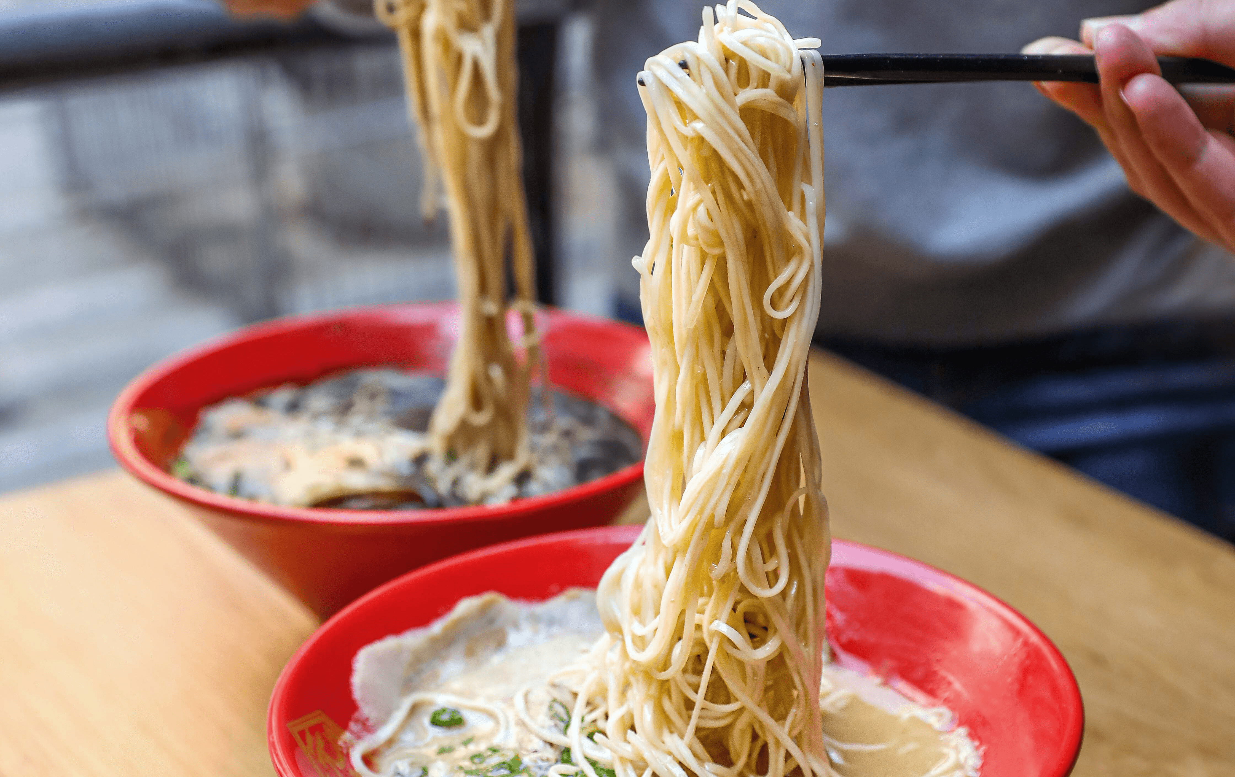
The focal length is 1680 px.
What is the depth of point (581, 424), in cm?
63.0
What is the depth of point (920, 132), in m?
0.727
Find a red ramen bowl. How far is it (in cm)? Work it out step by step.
Position in the image: (860, 631)
Opposite edges: (310, 637), (1063, 662)
Span in pixels = sqrt((1063 - 310)^2 + (662 - 637)^2) = 753 px
True span ≈ 21.6 cm
Distance from the camera = focal length * true span / span in pixels = 1680 * 21.6 / 753 = 48.2 cm
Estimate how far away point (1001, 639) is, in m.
0.475
